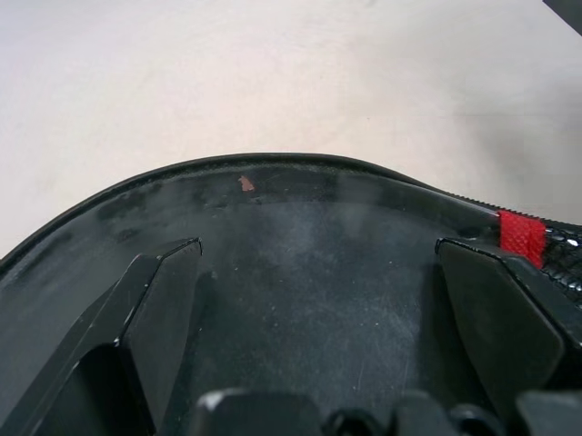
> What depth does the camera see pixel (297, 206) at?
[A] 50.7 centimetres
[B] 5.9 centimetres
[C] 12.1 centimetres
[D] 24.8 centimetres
[C]
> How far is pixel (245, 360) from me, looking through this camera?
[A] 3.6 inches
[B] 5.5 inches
[A]
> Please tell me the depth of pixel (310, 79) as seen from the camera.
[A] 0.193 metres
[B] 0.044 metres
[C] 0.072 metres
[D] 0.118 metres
[A]
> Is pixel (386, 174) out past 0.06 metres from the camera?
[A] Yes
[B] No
[A]
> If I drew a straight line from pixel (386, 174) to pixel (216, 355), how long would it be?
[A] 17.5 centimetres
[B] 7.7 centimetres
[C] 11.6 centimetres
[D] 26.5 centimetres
[B]
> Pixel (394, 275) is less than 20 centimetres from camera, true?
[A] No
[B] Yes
[B]
